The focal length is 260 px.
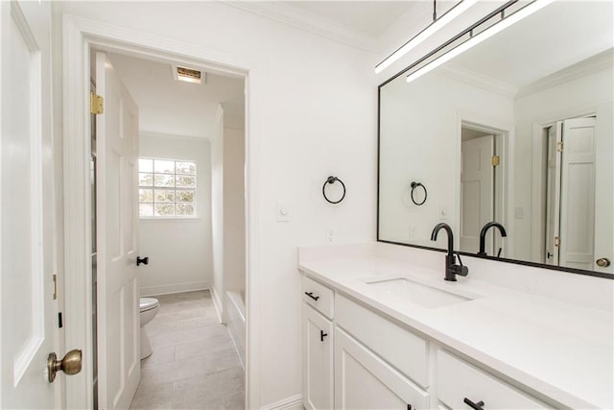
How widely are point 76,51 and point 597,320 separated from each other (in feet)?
7.44

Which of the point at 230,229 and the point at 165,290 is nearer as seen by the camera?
the point at 230,229

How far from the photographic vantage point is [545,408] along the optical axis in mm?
554

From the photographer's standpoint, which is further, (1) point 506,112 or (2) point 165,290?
(2) point 165,290

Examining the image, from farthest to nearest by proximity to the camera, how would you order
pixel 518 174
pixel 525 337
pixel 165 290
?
pixel 165 290 → pixel 518 174 → pixel 525 337

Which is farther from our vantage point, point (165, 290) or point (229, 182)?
point (165, 290)

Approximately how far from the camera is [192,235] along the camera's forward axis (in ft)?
13.7

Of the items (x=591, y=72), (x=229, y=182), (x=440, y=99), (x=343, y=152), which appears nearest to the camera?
(x=591, y=72)

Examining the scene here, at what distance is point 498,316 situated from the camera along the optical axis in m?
0.85

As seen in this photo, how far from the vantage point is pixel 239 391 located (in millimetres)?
1848

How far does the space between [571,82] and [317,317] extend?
150 centimetres

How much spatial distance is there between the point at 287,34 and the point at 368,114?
0.76 m

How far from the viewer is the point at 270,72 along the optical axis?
5.19 ft

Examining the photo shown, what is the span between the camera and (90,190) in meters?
1.25

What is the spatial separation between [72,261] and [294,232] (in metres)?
1.09

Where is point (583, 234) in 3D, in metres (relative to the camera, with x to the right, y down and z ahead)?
(1.00, 0.11, 0.94)

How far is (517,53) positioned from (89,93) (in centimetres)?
198

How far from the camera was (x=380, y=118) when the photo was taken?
191 cm

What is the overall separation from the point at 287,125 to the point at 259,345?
4.42 ft

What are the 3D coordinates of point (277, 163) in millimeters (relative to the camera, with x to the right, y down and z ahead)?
(-180, -254, 1599)

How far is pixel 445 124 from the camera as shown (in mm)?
1498

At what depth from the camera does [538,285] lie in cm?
104

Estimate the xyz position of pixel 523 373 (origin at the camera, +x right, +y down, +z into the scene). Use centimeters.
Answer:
(47, 36, 56)
